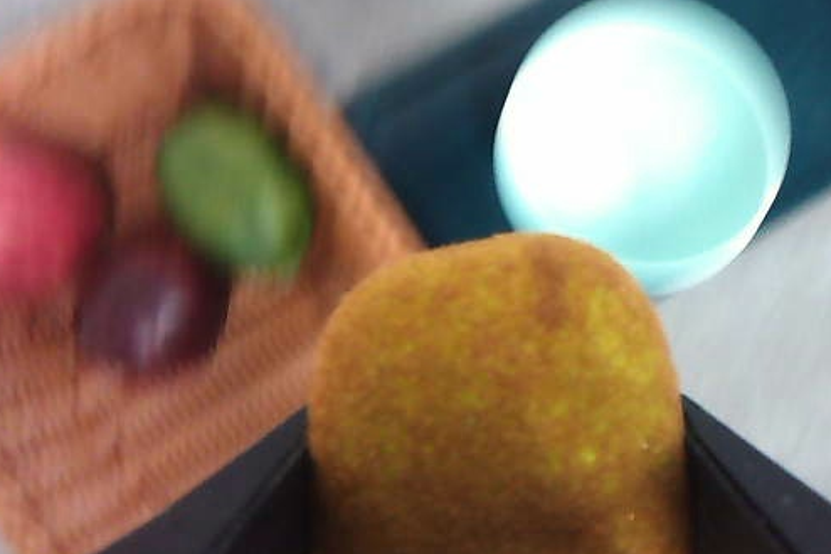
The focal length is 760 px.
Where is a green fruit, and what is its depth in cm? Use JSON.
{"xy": [236, 194], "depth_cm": 31.2}
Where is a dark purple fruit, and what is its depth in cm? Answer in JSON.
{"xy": [153, 303], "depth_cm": 30.3}
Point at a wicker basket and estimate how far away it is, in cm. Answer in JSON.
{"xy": [74, 452], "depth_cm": 33.2}
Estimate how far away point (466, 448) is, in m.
0.10
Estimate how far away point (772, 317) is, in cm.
37.8
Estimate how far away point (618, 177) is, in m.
0.36
